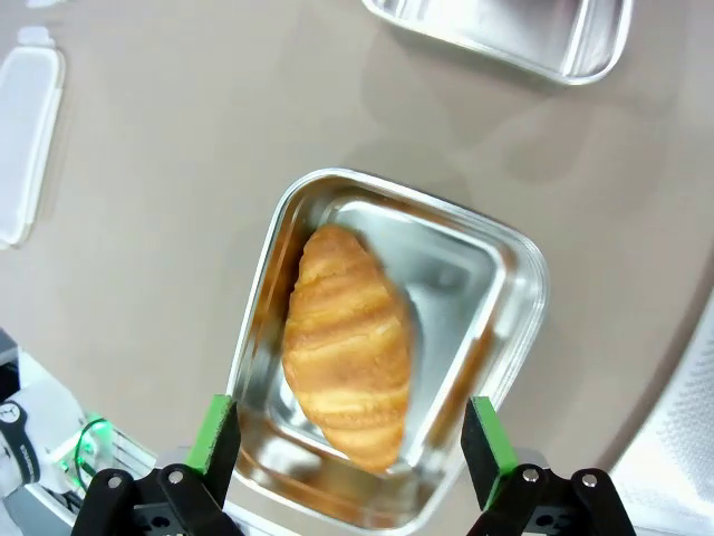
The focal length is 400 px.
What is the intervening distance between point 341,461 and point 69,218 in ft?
0.934

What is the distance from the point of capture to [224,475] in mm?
103

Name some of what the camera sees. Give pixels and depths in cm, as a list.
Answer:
- steel container [523,280]: 17.9 cm

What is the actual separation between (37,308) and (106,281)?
0.121 metres

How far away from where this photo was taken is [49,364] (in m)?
0.314

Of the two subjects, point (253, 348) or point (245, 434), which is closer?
point (253, 348)

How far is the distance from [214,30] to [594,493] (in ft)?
0.965

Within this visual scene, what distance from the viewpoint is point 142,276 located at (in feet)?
0.868

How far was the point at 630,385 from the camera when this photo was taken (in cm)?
21.3

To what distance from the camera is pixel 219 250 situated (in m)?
0.248

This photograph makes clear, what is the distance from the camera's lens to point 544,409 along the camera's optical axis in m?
0.228

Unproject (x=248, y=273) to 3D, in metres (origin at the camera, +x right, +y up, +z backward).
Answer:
(-0.069, 0.001, -0.247)

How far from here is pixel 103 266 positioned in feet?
0.891

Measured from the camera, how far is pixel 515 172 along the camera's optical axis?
20.3 centimetres

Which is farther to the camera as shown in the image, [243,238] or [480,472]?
[243,238]

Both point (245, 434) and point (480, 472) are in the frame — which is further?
point (245, 434)

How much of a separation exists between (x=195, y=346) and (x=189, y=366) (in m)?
0.019

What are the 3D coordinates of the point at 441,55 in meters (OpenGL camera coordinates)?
(0.045, 0.120, -0.196)
